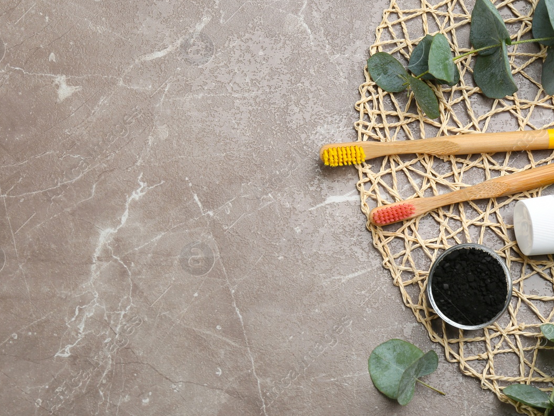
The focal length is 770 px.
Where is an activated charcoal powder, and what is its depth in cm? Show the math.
Position in the image: (469, 286)
Edges: (451, 249), (487, 321)
Size in pixels = √((487 - 451)² + (321 - 249)²) = 80 px
Real size ≈ 4.7 cm
Depth = focal length · real size / size in pixels = 770 · 4.7 / 80 = 45.2 cm
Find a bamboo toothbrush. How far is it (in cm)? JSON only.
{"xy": [477, 144], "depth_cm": 47.0}
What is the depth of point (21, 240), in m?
0.484
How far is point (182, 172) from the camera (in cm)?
48.5
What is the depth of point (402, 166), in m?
0.477
